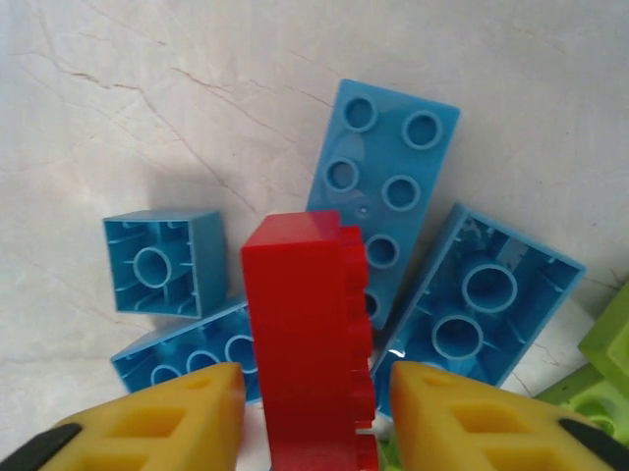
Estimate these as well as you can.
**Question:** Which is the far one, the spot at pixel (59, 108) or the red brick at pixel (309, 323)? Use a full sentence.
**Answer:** Seen from the camera, of the spot at pixel (59, 108) and the red brick at pixel (309, 323) the further one is the spot at pixel (59, 108).

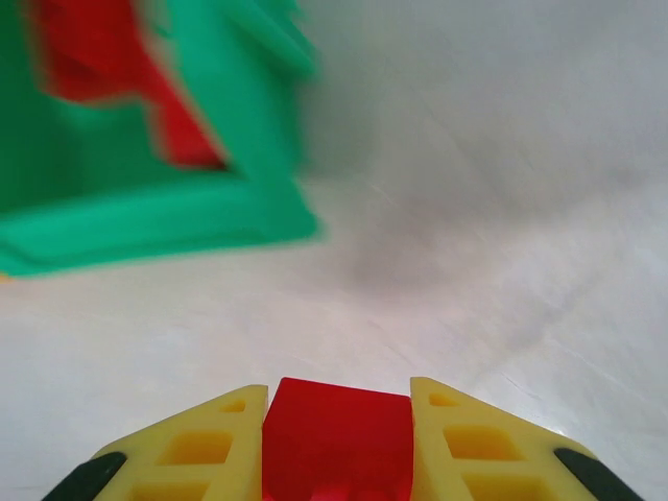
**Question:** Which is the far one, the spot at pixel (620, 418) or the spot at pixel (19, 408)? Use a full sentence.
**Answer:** Seen from the camera, of the spot at pixel (620, 418) and the spot at pixel (19, 408) the further one is the spot at pixel (19, 408).

